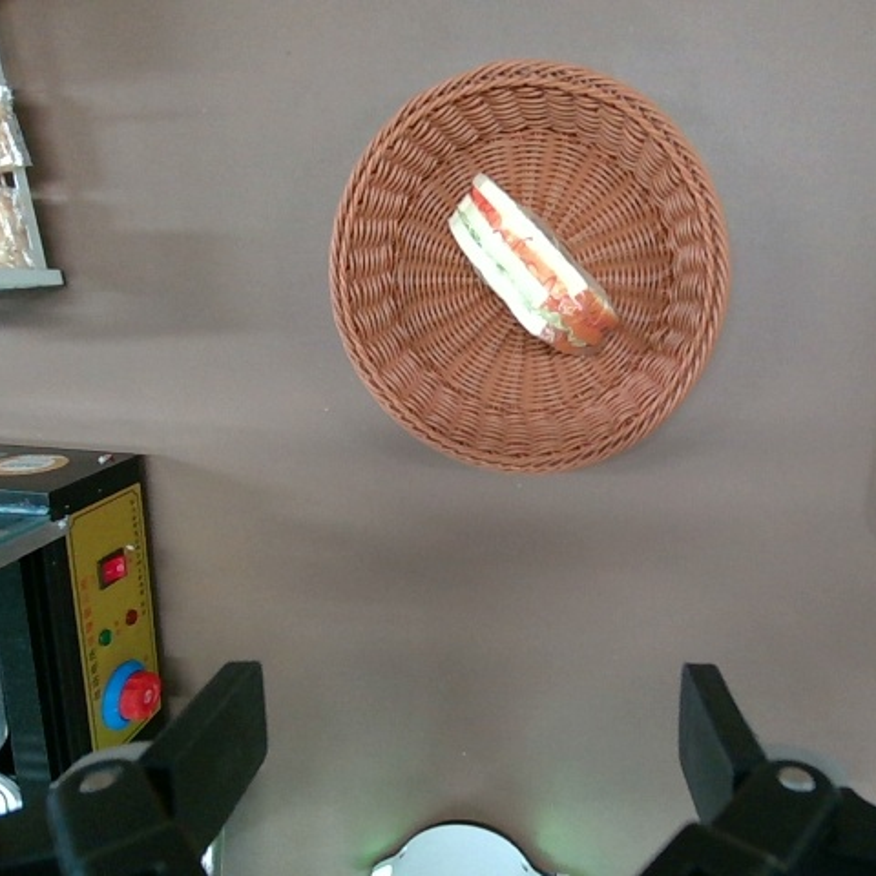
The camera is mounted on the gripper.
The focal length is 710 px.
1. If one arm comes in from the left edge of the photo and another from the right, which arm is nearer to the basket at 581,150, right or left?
Right
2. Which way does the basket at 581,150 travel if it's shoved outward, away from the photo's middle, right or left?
Right
